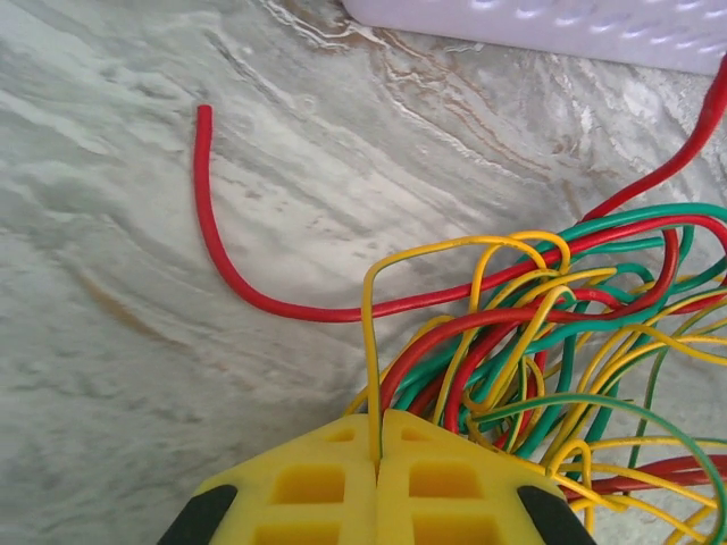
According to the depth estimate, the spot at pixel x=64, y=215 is 7.8 cm from the camera.
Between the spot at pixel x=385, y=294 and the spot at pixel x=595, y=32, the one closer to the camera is the spot at pixel x=385, y=294.
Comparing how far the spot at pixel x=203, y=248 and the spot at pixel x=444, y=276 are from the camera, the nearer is the spot at pixel x=203, y=248.
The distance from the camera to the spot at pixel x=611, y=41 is 13.6 cm.
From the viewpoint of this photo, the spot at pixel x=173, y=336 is 8.5 cm away.
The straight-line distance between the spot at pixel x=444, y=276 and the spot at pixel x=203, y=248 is 6.0 cm.
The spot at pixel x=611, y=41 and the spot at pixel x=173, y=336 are 14.9 cm apart.
